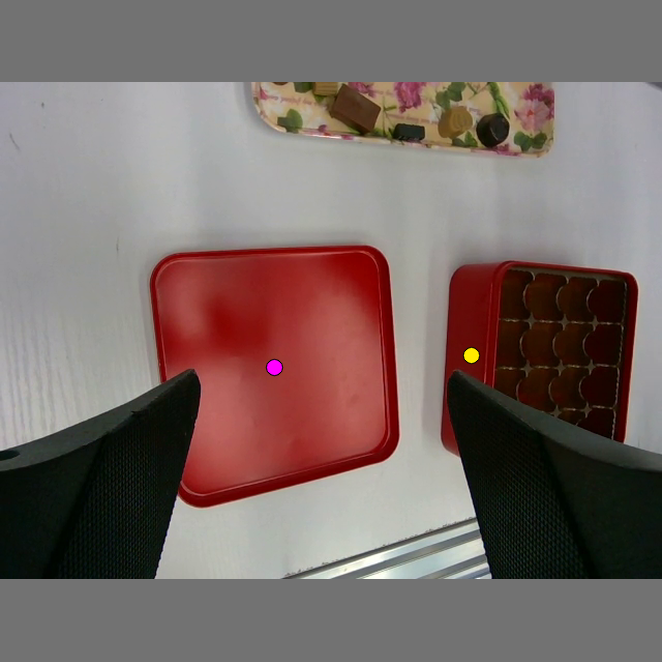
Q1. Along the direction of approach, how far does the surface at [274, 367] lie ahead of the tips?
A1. 4.0 inches

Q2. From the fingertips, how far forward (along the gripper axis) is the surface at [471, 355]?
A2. 5.0 inches

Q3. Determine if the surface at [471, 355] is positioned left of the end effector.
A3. No

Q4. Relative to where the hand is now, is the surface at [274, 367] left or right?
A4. Left

